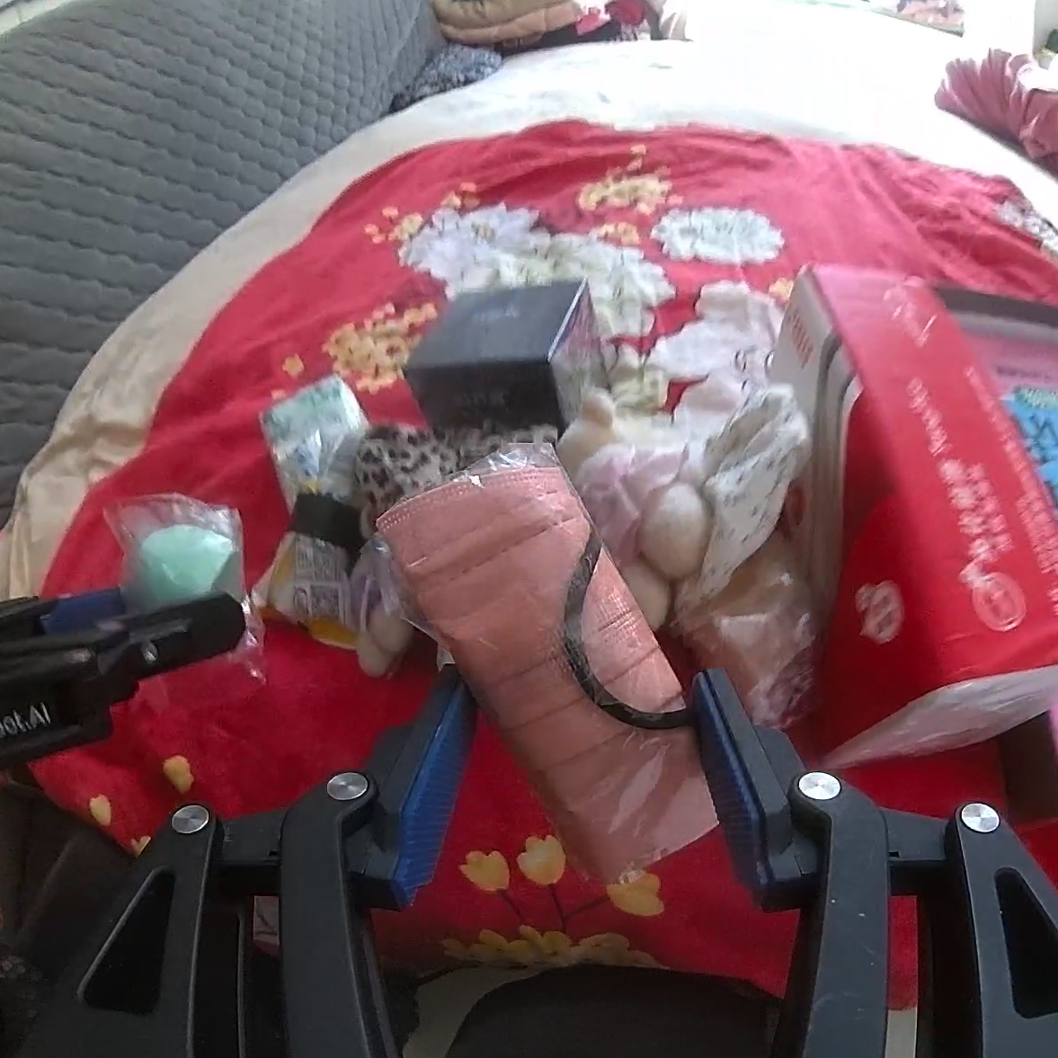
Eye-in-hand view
Would a camera move just long enough to touch the pink pack be too short to touch the pale plush toy?
1) no 2) yes

2) yes

In a camera frame with z pointing forward, is the z-offset from the pale plush toy to the pink pack negative or positive?
1) positive 2) negative

2) negative

For someone standing behind the camera and looking the same way, is the red box seen at (x=943, y=532) to their right or left?
1) right 2) left

1) right

